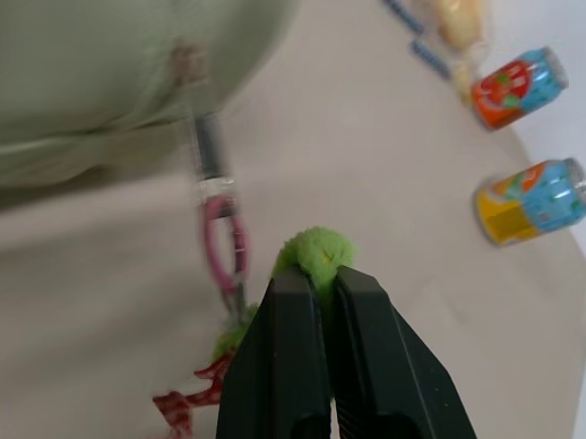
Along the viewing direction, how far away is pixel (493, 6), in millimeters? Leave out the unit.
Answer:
551
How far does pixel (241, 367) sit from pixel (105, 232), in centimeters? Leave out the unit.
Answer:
13.1
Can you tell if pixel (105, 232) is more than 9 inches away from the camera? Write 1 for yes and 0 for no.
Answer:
0
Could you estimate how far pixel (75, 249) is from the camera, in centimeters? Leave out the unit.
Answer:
17.0
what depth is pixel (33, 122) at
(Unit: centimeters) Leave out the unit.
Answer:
11.8
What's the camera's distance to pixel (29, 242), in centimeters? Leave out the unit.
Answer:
16.1
